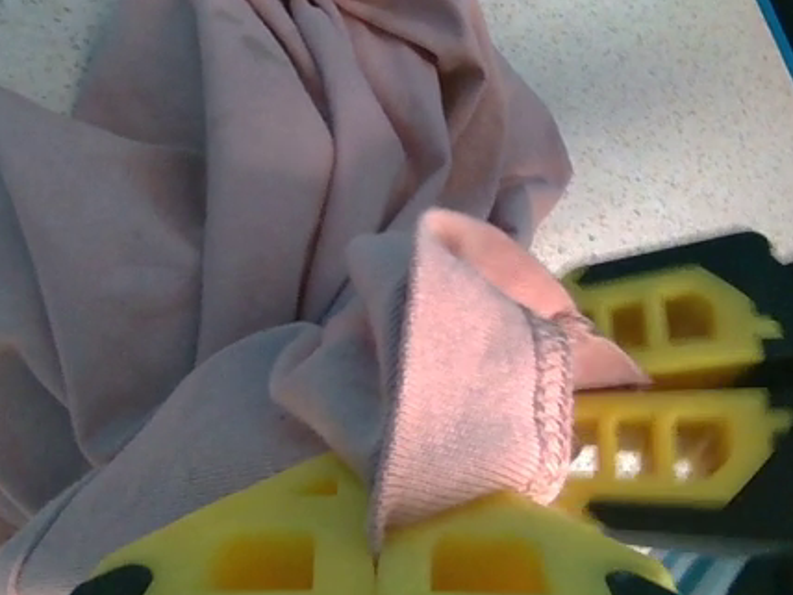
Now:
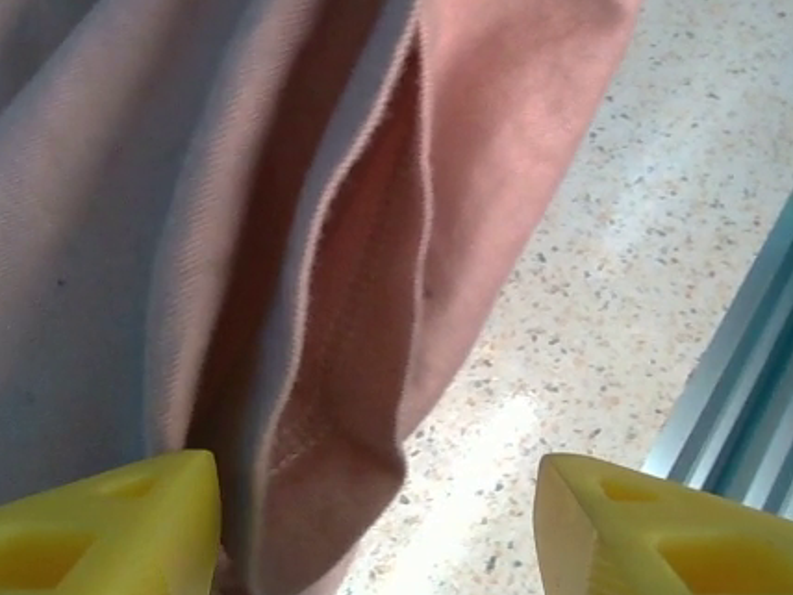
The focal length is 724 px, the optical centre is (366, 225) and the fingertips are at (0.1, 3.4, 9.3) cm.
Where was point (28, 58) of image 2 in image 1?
[364, 181]
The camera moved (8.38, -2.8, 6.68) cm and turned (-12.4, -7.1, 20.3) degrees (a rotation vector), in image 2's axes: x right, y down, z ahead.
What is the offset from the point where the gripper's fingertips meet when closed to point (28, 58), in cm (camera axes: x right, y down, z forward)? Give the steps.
Same point in image 1: (364, 181)
Lens distortion: small
Corrected for the turn = (364, 181) rotated by (12.4, 7.1, -20.3) degrees = (410, 9)
Parallax in x = 410 − 28 = 382 px
Pixels from centre = 410 − 366 = 44 px
Depth = (focal length × move right − pixels from centre × move ahead) / parallax = (724 × 8.38 − 44 × 6.68) / 382 = (6067.12 − 293.92) / 382 = 5773.2 / 382 = 15.1 cm
Right of the camera = (x − centre x) × depth / focal length = (28 − 366) × 15.1 / 724 = -7.0 cm
Down from the camera = (y − centre y) × depth / focal length = (58 − 225) × 15.1 / 724 = -3.5 cm
From the fingertips = (right, down, depth) − fingertips = (-7.0, -3.5, 15.1) − (0.1, 3.4, 9.3) = (-7.1, -6.9, 5.8) cm
If I closed now, would that point be between the fingertips? no
